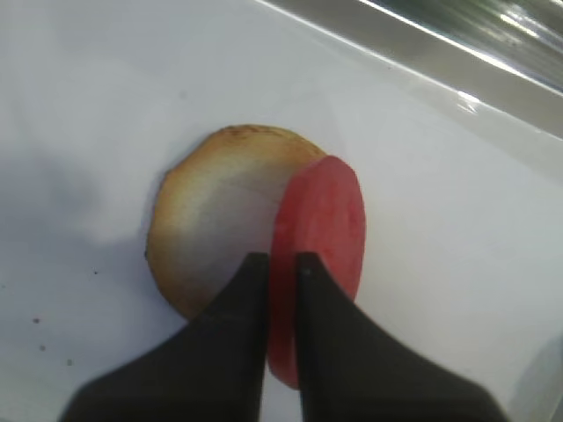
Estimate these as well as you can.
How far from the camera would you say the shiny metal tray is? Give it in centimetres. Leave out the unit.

18.3

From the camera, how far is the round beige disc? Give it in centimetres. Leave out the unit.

17.8

